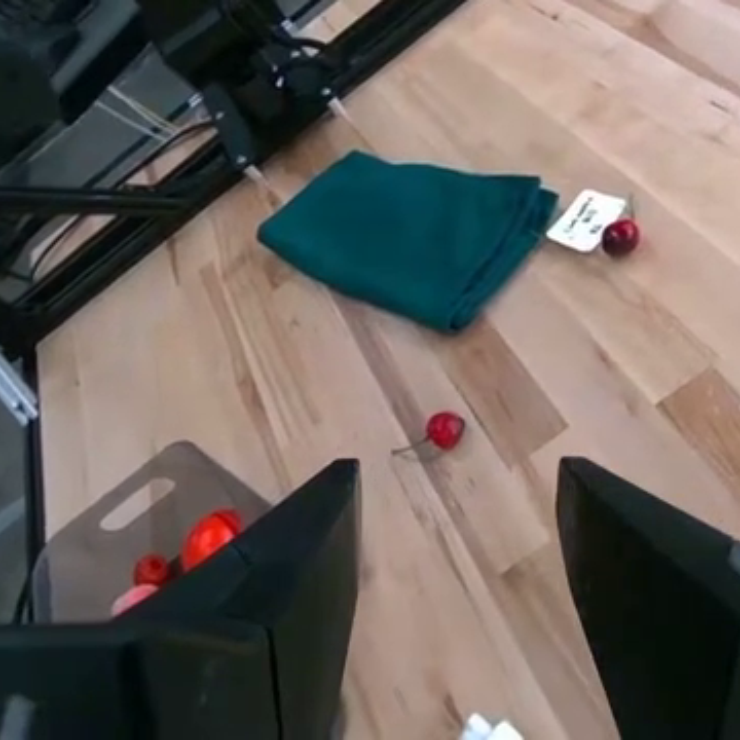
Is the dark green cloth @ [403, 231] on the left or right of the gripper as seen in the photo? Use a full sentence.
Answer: To center on the dark green cloth, the arm must translate left.
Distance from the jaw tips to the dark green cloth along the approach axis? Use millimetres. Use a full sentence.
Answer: The forward distance from the fingertips along the approach axis to the dark green cloth is 433 mm.
